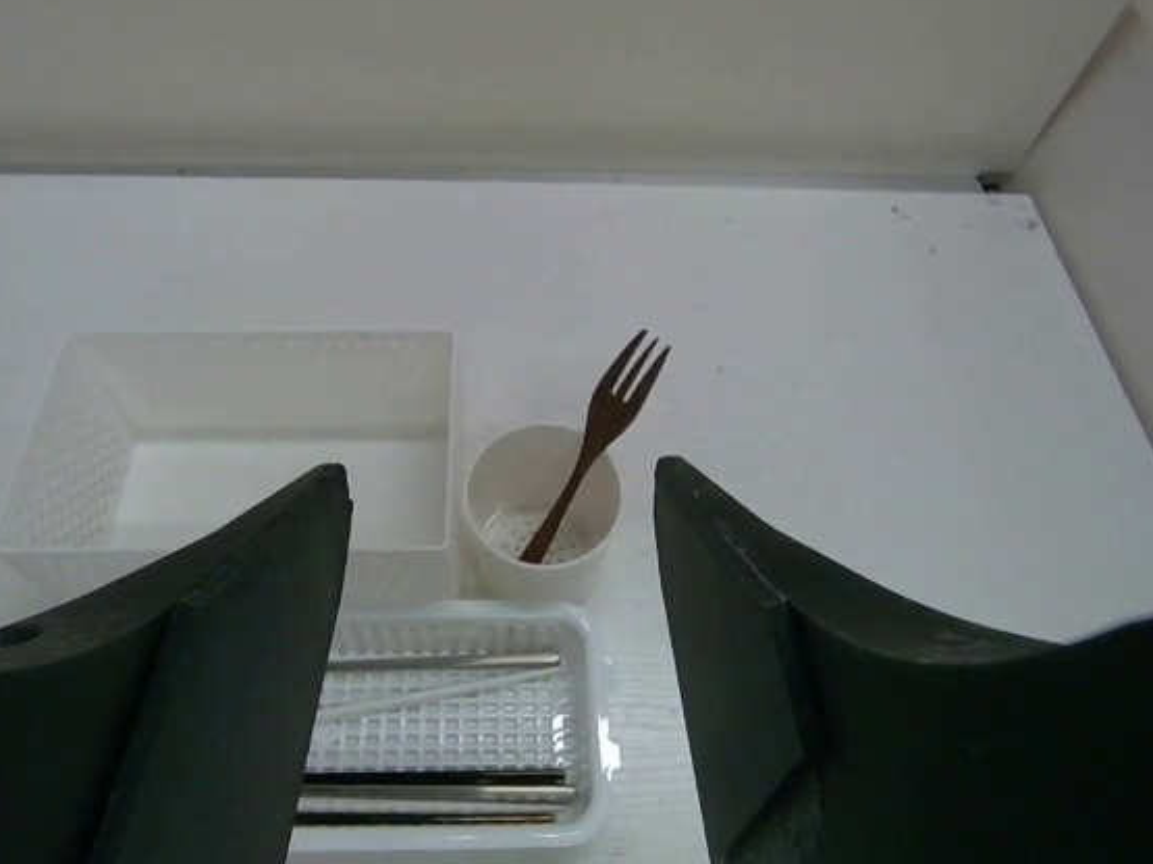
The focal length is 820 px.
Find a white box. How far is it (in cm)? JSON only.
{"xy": [163, 433], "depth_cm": 48.4}
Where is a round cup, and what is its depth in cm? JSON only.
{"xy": [518, 474], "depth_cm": 43.6}
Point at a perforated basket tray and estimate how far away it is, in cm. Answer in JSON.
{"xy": [541, 723], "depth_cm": 40.4}
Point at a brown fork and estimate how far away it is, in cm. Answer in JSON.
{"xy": [620, 395], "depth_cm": 38.5}
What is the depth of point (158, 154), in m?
0.643
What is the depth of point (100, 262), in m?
0.570
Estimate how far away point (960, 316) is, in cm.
55.9
